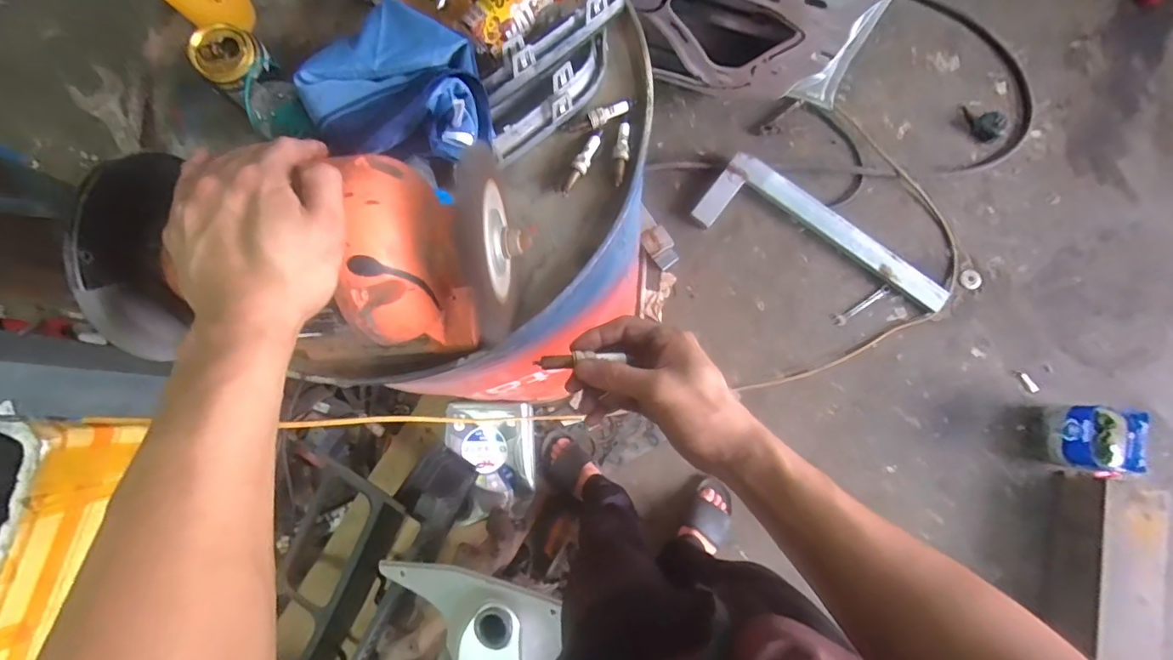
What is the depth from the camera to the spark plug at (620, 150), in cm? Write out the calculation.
Edge pixels: (621, 122), (619, 185)
True size parallel to the image plane: about 6.5 cm
Size in pixels = sqrt((621 - 619)^2 + (185 - 122)^2) = 63 px
Focal length: about 530 px
Depth = focal length * true size / size in pixels = 530 * 6.5 / 63 = 54.7 cm
